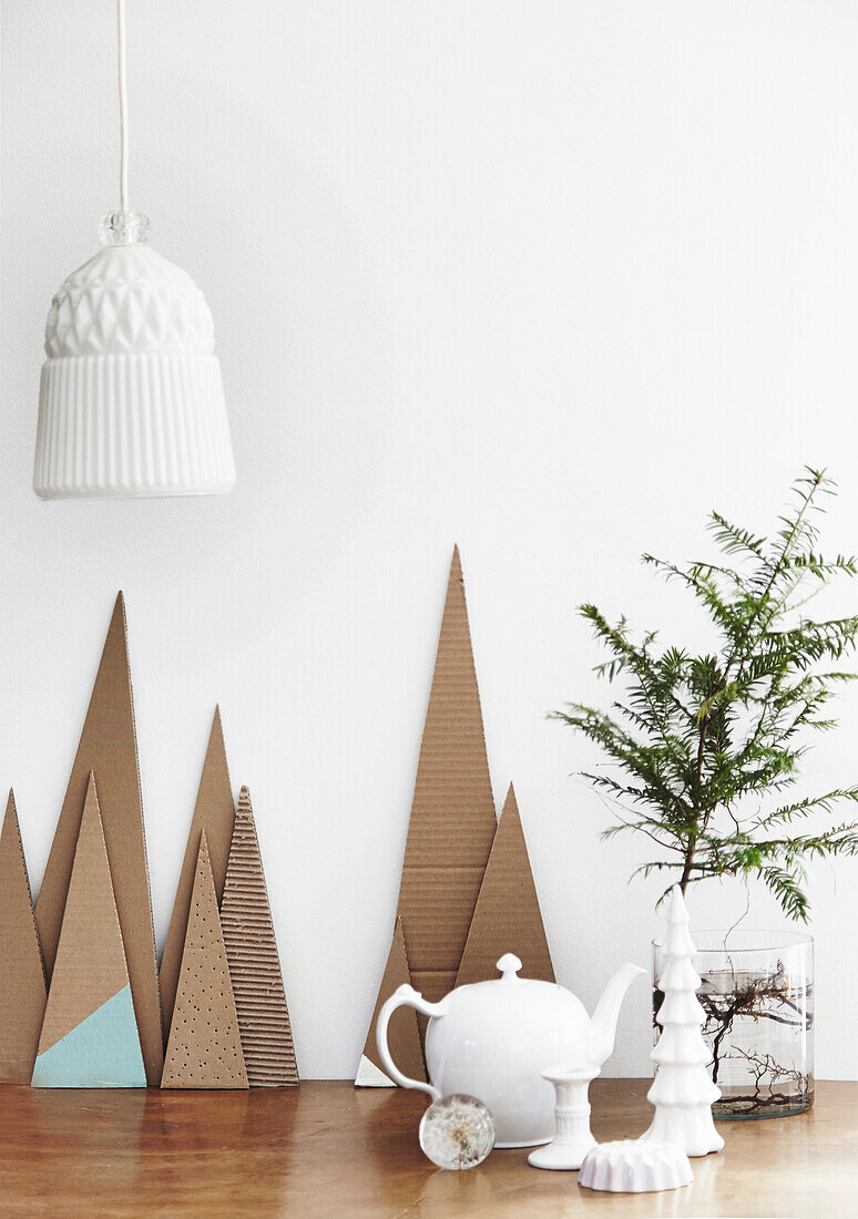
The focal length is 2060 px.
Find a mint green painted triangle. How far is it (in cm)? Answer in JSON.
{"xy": [96, 1051], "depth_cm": 200.2}
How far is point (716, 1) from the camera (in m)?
1.98
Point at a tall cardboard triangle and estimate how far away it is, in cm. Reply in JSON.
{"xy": [120, 833], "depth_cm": 203.0}
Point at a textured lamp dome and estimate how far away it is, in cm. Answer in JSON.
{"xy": [131, 381], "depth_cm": 181.3}
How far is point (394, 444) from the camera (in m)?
2.02
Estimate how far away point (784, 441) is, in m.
1.97
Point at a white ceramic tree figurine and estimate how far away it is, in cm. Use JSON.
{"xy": [683, 1046], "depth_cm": 176.9}
